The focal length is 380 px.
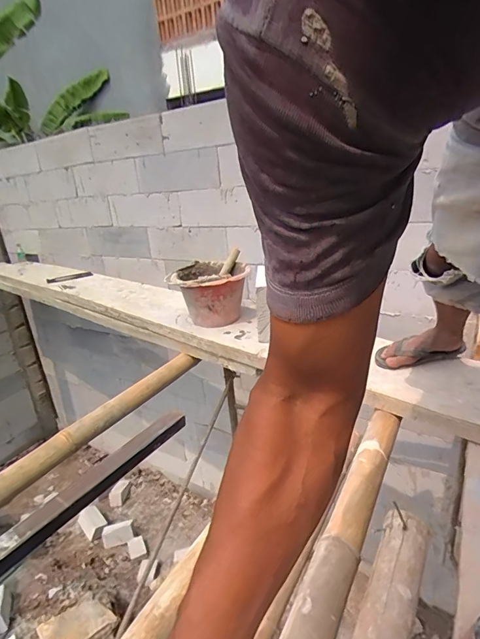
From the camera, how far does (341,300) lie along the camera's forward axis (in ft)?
0.754

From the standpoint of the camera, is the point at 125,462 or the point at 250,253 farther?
the point at 250,253

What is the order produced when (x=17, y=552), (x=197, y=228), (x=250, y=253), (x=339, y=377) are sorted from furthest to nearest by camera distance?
1. (x=197, y=228)
2. (x=250, y=253)
3. (x=17, y=552)
4. (x=339, y=377)

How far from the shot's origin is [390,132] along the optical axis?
0.589 ft

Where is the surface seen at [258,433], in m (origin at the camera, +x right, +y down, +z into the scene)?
(0.014, 0.086, 0.287)

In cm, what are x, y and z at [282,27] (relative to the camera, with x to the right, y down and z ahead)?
(1.8, -12.4, 16.2)

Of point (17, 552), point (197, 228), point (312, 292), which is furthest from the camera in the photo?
point (197, 228)

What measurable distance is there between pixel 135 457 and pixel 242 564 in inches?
34.83

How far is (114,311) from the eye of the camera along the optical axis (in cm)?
183.3

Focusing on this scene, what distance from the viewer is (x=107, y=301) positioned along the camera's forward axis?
1.812 m

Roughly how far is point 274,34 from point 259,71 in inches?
0.62

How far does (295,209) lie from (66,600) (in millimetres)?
2787

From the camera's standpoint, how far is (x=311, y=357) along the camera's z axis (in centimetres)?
26.0

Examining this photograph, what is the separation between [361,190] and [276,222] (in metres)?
0.050

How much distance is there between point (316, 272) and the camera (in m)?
0.222

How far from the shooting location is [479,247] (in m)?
0.566

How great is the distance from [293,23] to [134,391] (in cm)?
129.0

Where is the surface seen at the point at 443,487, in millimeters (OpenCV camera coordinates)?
(1122, 931, 2110)

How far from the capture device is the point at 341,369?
273 millimetres

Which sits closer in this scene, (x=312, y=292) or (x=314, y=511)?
(x=312, y=292)

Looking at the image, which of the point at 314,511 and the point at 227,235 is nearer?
the point at 314,511

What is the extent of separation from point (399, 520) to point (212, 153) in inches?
76.89

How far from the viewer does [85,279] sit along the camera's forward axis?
2.338m
